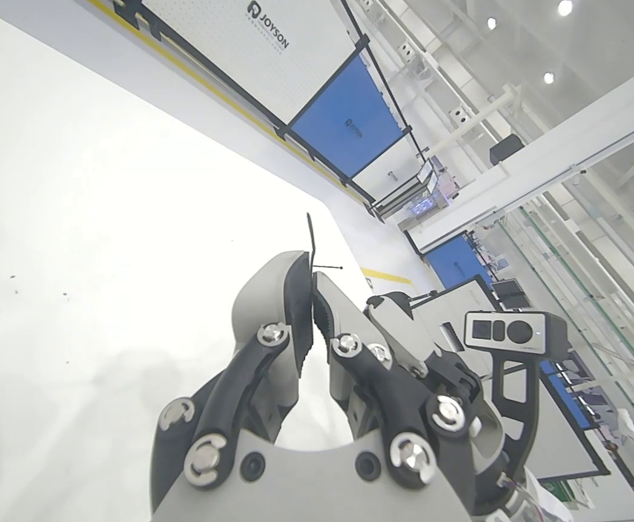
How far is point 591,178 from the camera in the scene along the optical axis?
4032mm

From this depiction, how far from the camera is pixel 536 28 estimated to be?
151.95 inches

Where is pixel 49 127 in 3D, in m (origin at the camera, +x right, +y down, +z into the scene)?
(-0.249, -0.124, 0.251)

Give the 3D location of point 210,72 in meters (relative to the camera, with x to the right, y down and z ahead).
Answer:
(-0.785, -1.381, 2.044)

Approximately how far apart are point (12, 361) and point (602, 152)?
4.35 m

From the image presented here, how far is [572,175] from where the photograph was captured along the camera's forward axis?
3.13 meters

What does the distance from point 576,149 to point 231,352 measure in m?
4.20

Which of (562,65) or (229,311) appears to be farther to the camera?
(562,65)

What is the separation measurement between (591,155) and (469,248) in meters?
1.62

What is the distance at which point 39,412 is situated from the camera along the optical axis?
5.88 inches

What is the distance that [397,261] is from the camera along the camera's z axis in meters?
3.49

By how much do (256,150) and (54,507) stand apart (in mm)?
2176

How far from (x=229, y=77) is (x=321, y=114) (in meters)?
0.84

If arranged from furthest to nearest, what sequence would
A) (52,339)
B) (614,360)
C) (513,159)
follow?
1. (614,360)
2. (513,159)
3. (52,339)

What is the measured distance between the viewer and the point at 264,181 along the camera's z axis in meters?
0.54

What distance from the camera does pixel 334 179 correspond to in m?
3.25

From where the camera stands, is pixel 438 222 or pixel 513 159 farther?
pixel 438 222

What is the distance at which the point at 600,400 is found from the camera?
346.9cm

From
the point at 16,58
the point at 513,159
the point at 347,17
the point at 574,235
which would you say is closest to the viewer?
the point at 16,58

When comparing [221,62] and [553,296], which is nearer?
[221,62]

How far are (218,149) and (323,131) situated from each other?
250.2 centimetres

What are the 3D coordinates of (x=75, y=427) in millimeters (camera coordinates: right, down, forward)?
(-149, 103, 158)

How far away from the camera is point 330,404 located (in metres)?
0.35
